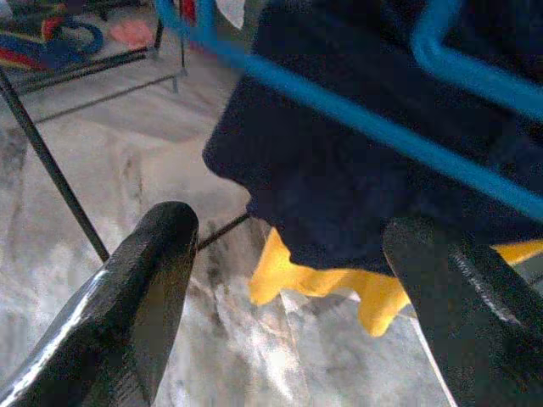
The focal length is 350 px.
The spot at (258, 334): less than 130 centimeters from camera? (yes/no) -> Yes.
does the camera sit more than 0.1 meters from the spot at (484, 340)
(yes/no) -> No.
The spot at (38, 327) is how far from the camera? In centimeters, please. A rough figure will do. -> 67
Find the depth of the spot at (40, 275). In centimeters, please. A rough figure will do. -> 73
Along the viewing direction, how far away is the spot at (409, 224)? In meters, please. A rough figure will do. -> 0.09
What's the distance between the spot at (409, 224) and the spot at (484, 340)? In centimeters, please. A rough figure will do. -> 3
